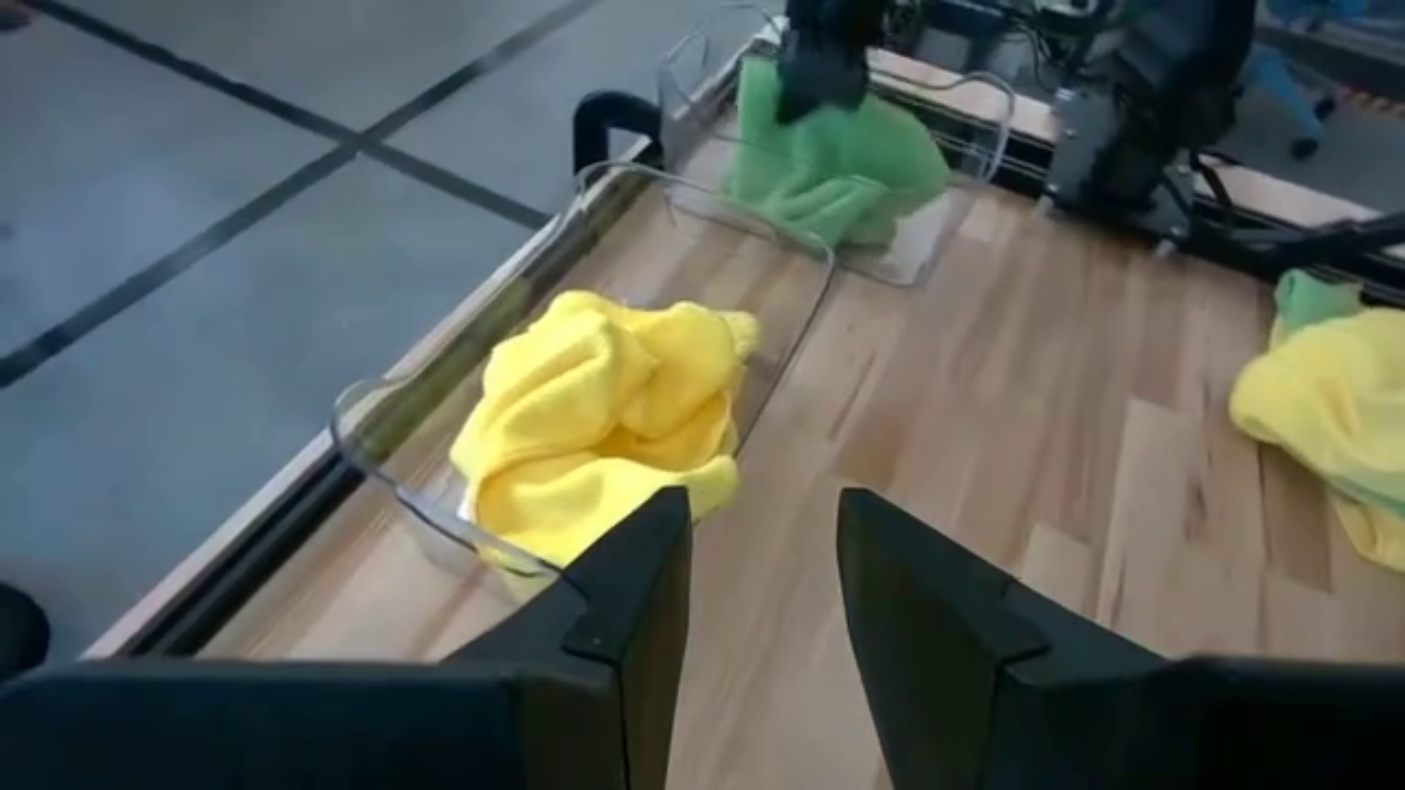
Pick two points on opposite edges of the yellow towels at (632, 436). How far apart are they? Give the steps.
Physical size ~ 13.9 cm
Edges: (470, 411), (735, 452)
Apparent size = sqrt((735 - 470)**2 + (452 - 411)**2) = 268 px
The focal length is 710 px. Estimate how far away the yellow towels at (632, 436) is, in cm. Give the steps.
Depth = focal length * physical size / apparent size = 710 * 13.9 / 268 = 36.8 cm
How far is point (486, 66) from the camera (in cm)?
239.1
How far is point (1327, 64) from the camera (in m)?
2.832
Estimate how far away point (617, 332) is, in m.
0.365
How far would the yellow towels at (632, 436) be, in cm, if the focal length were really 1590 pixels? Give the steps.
Depth = focal length * physical size / apparent size = 1590 * 13.9 / 268 = 82.5 cm
